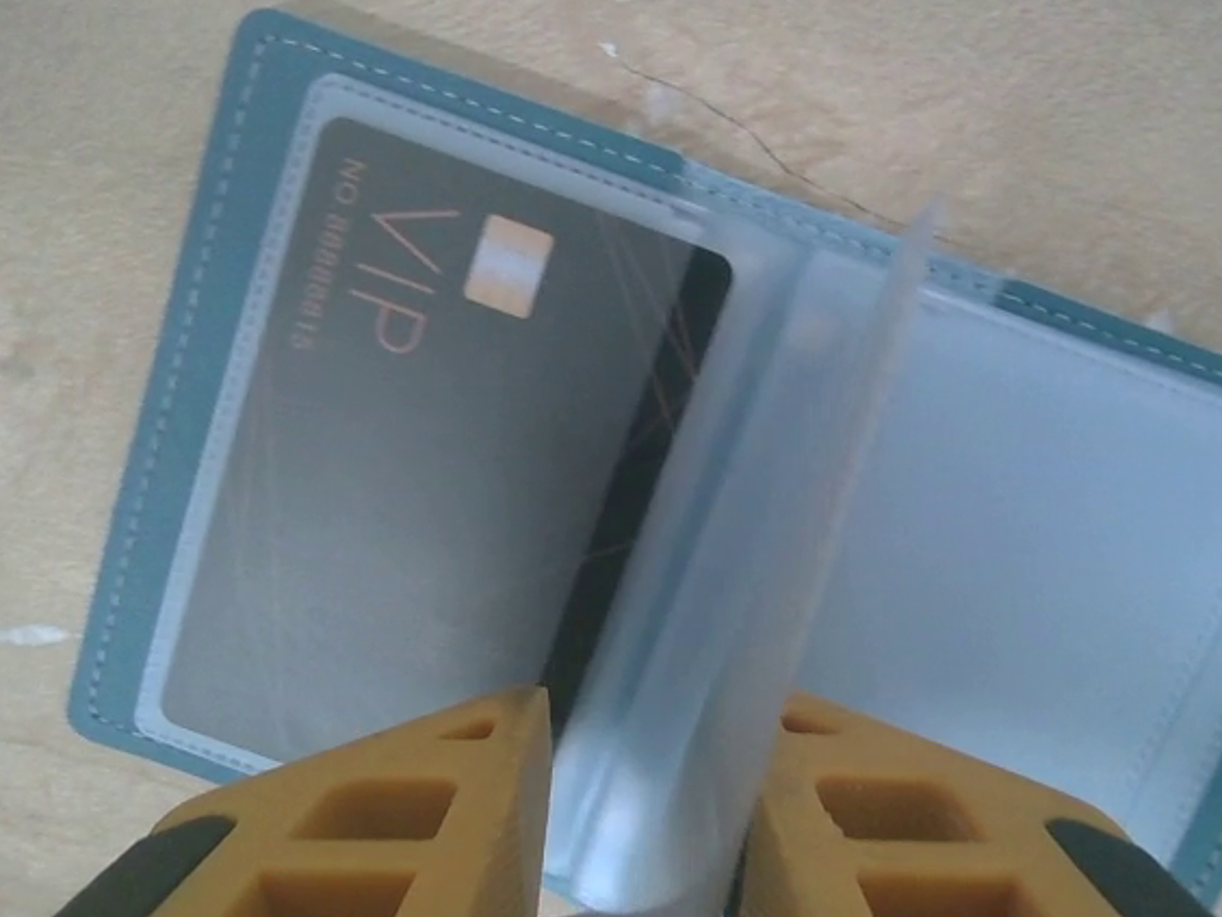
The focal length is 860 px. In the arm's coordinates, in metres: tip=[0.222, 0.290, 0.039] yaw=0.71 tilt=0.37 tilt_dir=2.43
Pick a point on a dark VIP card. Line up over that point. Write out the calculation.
Dark VIP card: at (445, 486)
Where the gripper would land: (651, 644)
Error right in the image ≈ -0.028 m
Error up in the image ≈ 0.023 m
Image right, in the arm's axes = (cos(yaw), sin(yaw)) = (cos(0.71), sin(0.71)) = (0.758, 0.652)
Image up, in the arm's axes = (-sin(yaw), cos(yaw)) = (-0.652, 0.758)
Move = error right × image right + error up × image up = -0.028 × (0.758, 0.652) + 0.023 × (-0.652, 0.758) = (-0.036, -0.001) m
Goal = tip + move = (0.222, 0.290) + (-0.036, -0.001) = (0.186, 0.289) m
Length of the move = √((-0.036)² + (-0.001)²) = 0.036 m
Lined up before the move (within 0.02 m)? 0.036 ≥ 0.02, so no
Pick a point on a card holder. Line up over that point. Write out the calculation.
Card holder: at (185, 443)
Where the gripper would land: (651, 644)
Error right in the image ≈ -0.066 m
Error up in the image ≈ 0.028 m
Image right, in the arm's axes = (cos(yaw), sin(yaw)) = (cos(0.71), sin(0.71)) = (0.758, 0.652)
Image up, in the arm's axes = (-sin(yaw), cos(yaw)) = (-0.652, 0.758)
Move = error right × image right + error up × image up = -0.066 × (0.758, 0.652) + 0.028 × (-0.652, 0.758) = (-0.068, -0.022) m
Goal = tip + move = (0.222, 0.290) + (-0.068, -0.022) = (0.154, 0.268) m
Length of the move = √((-0.068)² + (-0.022)²) = 0.071 m
Lined up before the move (within 0.02 m)? 0.071 ≥ 0.02, so no
